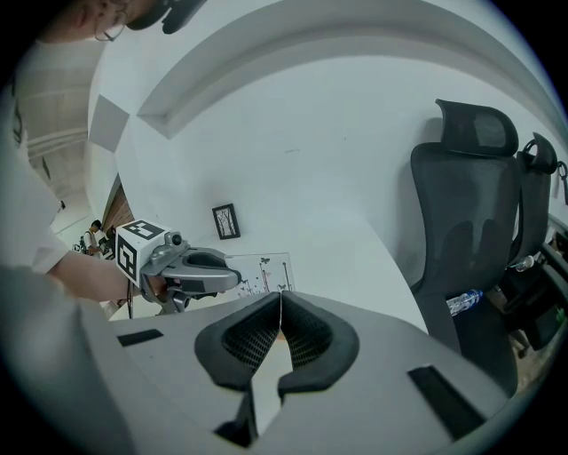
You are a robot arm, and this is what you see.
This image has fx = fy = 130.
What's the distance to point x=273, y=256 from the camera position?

I'd say 15.8 centimeters.

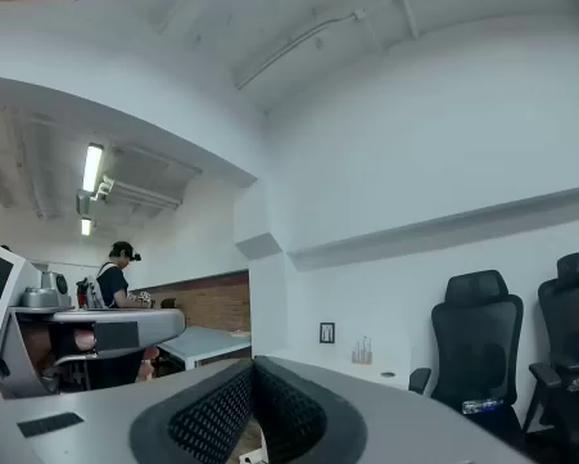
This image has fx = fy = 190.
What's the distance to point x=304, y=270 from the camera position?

I'd say 157.6 centimeters.

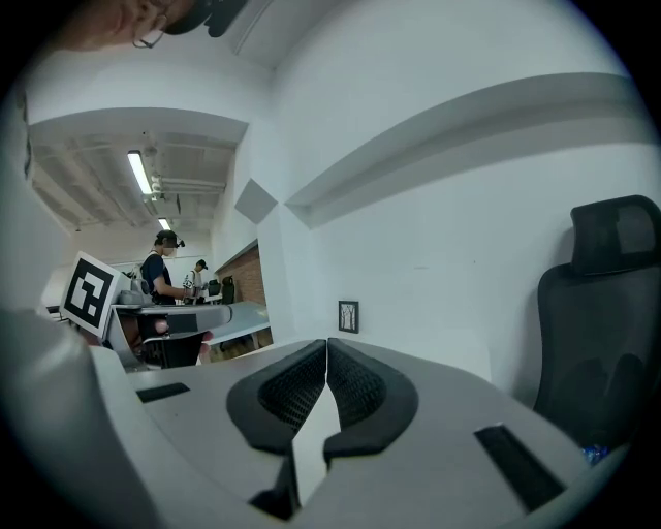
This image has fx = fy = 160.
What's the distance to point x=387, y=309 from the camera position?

I'd say 60.8 centimeters.

